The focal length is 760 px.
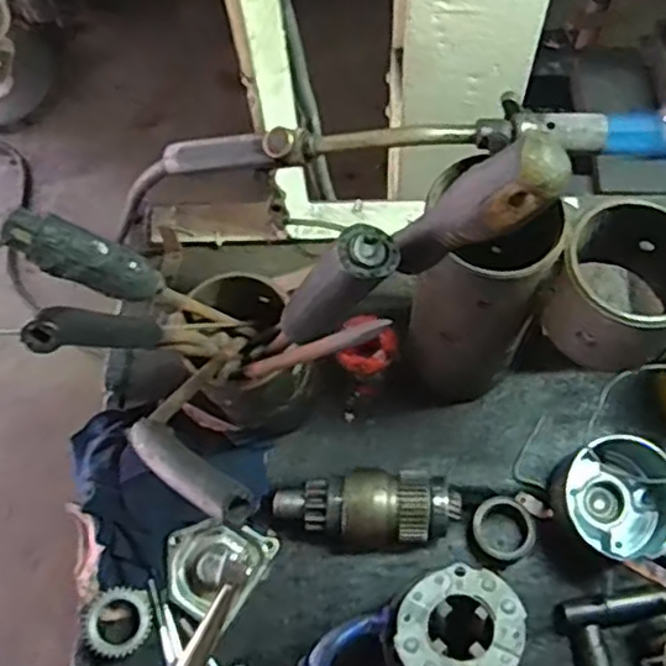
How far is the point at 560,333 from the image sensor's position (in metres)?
0.492

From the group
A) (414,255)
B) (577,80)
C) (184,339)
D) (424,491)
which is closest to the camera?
(414,255)

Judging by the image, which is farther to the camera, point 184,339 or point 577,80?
point 577,80

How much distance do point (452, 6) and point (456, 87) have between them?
10.0cm

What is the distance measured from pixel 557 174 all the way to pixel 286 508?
405 mm

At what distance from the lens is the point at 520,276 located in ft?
1.468

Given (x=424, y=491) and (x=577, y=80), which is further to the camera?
(x=577, y=80)

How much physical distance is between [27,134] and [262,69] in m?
1.654

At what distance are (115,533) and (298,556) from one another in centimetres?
14.4

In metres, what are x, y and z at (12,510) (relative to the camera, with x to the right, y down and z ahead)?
(-0.601, 0.333, 1.526)

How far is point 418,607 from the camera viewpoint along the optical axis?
1.596 feet

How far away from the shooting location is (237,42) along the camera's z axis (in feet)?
1.516

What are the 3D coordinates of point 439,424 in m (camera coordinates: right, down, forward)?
(0.094, 0.077, 0.660)

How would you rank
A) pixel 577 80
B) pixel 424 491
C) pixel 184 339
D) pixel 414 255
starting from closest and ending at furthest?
pixel 414 255 → pixel 184 339 → pixel 424 491 → pixel 577 80

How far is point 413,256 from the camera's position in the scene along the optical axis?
1.156ft

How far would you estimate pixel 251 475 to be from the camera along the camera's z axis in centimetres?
64.2

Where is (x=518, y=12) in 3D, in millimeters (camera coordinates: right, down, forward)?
(172, -296, 677)

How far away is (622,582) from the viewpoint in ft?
1.952

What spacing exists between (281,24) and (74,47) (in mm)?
1761

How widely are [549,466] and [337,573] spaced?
0.193m

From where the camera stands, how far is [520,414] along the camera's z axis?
0.653 m

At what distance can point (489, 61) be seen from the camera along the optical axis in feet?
2.408

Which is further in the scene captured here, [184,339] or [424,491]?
[424,491]
